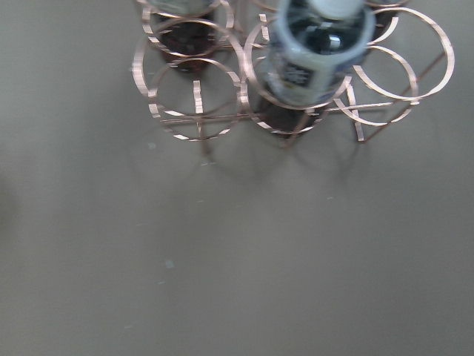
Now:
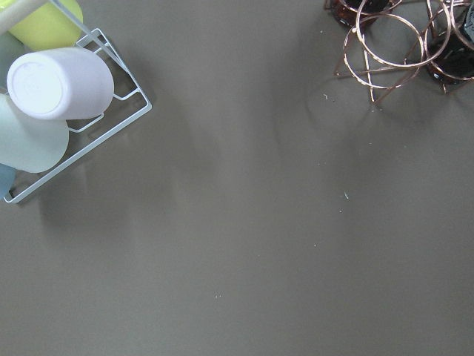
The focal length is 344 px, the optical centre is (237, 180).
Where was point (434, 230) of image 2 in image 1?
[268, 304]
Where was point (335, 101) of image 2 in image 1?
[163, 152]
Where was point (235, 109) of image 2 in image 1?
[43, 158]
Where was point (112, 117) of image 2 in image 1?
out of view
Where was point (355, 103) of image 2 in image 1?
[185, 155]
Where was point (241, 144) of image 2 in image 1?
[47, 200]
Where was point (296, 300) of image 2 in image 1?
out of view
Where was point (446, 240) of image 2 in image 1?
[281, 316]
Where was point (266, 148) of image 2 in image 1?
[77, 206]
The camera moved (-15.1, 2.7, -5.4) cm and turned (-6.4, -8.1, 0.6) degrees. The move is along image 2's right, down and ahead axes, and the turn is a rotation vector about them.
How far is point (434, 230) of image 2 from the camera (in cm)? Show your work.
In image 1: (268, 304)
Lens distortion: small
Corrected for the turn = (268, 304) rotated by (6.4, 8.1, -0.6) degrees = (317, 264)
Disparity in x = 317 - 434 = -117 px
Pixels from centre = 317 - 237 = 80 px
Depth = (focal length × move right - pixels from centre × move ahead) / disparity = (344 × (-15.1) - 80 × (-5.4)) / (-117) = (-5194.4 - (-432)) / (-117) = -4762.4 / (-117) = 40.7 cm
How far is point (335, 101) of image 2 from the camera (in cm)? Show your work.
In image 1: (163, 152)
Lens distortion: small
Corrected for the turn = (163, 152) rotated by (6.4, 8.1, -0.6) degrees = (212, 114)
Disparity in x = 212 - 335 = -123 px
Pixels from centre = 212 - 237 = -25 px
Depth = (focal length × move right - pixels from centre × move ahead) / disparity = (344 × (-15.1) - (-25) × (-5.4)) / (-123) = (-5194.4 - 135) / (-123) = -5329.4 / (-123) = 43.3 cm
